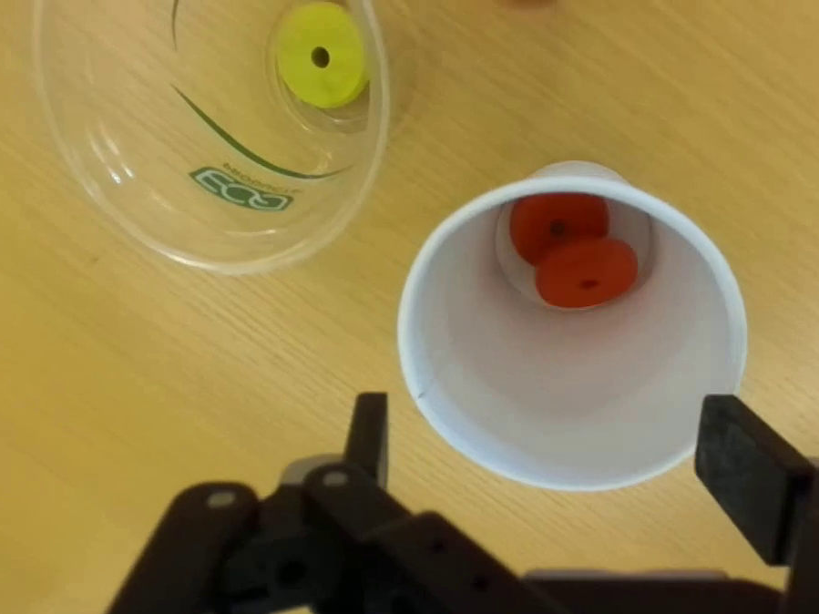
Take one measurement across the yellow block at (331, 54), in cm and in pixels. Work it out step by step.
Actual size: about 3.5 cm
Edges: (276, 60), (364, 52)
Size in the image = sqrt((364 - 276)^2 + (60 - 52)^2) = 88 px
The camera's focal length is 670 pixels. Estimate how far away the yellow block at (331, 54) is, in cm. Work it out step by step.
Depth = focal length * actual size / size in the image = 670 * 3.5 / 88 = 26.6 cm
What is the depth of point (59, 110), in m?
0.182
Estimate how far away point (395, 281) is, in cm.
29.8
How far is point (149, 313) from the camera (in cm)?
33.6
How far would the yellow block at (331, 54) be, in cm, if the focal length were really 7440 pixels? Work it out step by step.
Depth = focal length * actual size / size in the image = 7440 * 3.5 / 88 = 295.9 cm
